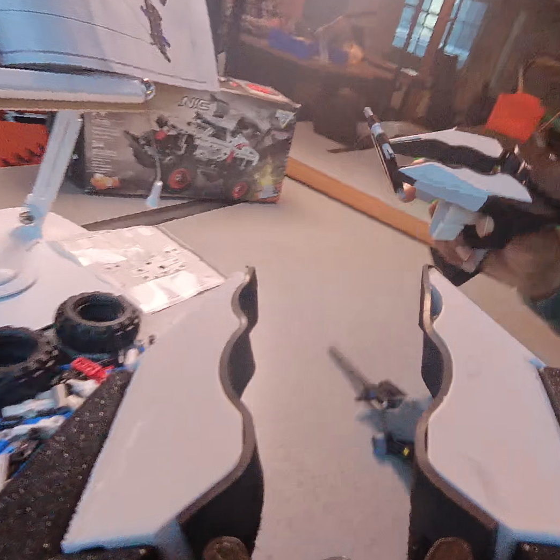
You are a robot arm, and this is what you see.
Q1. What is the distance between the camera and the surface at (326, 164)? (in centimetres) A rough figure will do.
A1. Approx. 84 cm.

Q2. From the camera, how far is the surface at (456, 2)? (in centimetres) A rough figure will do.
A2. Approx. 432 cm.

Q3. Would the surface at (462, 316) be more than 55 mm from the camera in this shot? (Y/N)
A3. Y.

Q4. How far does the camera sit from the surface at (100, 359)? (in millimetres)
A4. Approx. 330 mm.

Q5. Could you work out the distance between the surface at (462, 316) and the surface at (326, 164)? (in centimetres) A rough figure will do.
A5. Approx. 77 cm.

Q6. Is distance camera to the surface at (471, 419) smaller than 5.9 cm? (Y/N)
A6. N.

